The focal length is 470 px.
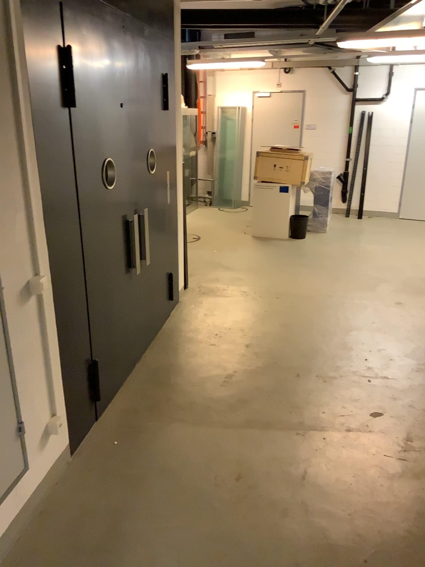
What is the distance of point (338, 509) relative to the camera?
2398 millimetres

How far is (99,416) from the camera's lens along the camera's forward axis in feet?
10.2

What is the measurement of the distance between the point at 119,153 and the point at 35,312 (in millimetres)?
1413

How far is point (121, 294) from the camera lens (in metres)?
3.41

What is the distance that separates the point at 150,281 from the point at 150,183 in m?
0.83

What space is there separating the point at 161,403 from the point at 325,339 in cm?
171

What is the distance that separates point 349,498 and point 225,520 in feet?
2.19

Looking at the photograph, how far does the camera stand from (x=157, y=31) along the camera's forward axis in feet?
12.5

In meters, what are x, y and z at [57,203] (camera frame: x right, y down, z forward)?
(-0.79, -0.37, 2.41)

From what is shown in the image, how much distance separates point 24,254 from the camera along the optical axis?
2115 millimetres

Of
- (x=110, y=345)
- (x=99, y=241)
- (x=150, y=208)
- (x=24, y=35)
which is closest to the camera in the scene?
(x=24, y=35)

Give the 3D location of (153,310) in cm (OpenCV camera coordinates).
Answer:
(-53, 30, 426)

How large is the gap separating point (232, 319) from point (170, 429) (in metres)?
1.78

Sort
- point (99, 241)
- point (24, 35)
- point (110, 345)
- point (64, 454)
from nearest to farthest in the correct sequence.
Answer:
point (24, 35) → point (64, 454) → point (99, 241) → point (110, 345)

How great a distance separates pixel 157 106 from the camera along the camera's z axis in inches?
154

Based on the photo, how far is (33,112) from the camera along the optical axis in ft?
7.03

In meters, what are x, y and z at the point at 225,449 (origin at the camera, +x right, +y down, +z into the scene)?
(0.08, 1.03, 2.82)

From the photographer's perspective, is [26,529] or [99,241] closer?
[26,529]

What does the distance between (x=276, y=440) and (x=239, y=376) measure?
2.59 ft

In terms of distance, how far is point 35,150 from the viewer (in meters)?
2.17

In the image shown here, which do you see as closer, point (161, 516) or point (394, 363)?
point (161, 516)

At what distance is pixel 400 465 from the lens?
2.71m

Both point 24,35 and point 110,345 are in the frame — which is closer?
point 24,35
